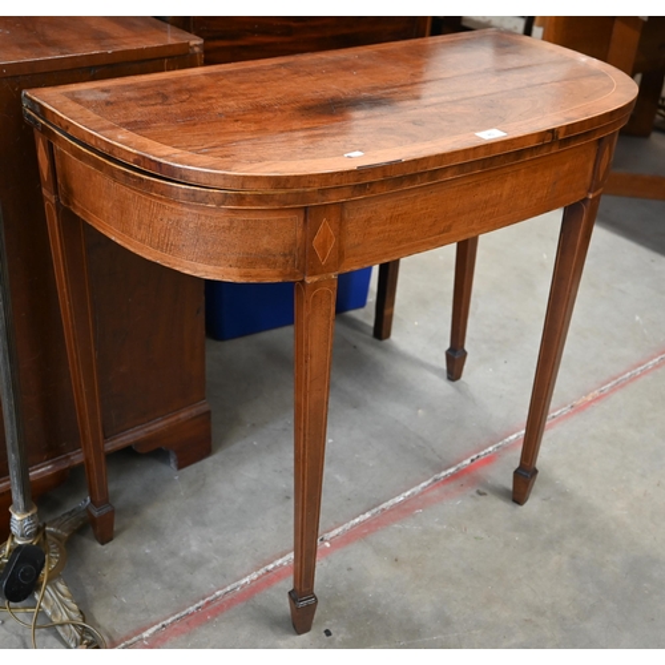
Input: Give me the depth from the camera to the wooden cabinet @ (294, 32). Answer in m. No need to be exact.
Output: 2.84 m.
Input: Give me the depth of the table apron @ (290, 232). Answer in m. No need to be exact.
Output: 1.91 m.
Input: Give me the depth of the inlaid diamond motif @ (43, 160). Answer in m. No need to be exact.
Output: 2.11 m.
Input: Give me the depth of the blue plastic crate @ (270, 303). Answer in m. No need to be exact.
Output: 3.25 m.
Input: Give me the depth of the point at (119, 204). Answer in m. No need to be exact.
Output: 1.98 m.
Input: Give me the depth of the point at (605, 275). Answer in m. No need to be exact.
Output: 3.69 m.
